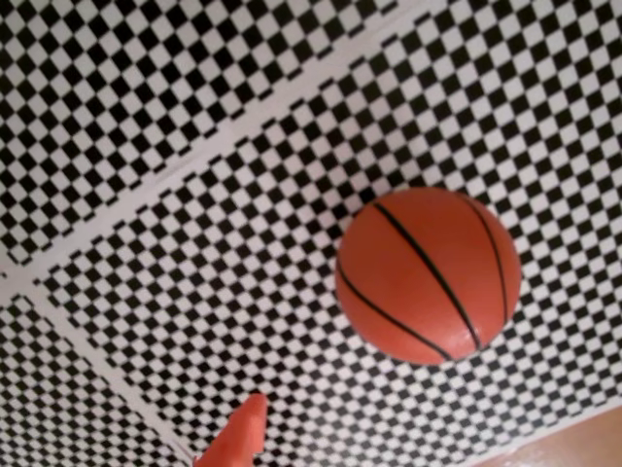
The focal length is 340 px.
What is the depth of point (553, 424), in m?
0.183
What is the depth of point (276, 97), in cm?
12.2
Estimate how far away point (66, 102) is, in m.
0.122
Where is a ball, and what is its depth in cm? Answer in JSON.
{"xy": [428, 275], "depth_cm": 9.8}
